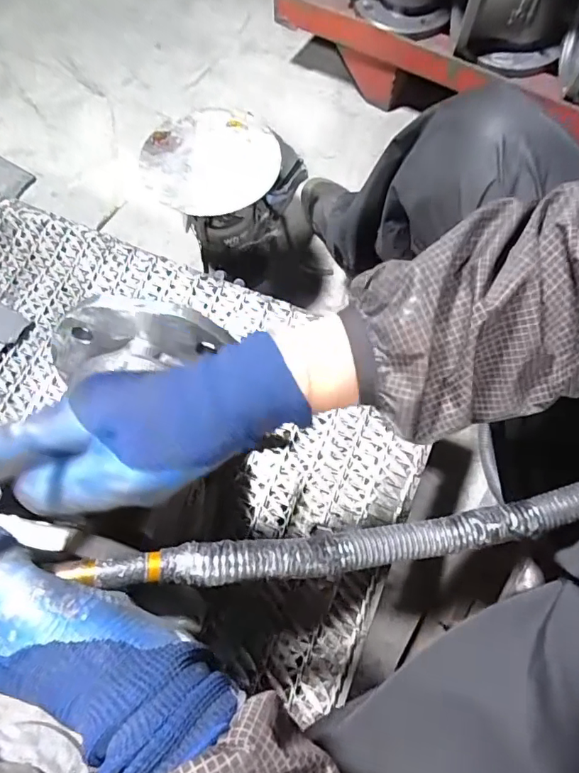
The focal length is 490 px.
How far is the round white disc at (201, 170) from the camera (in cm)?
60.2
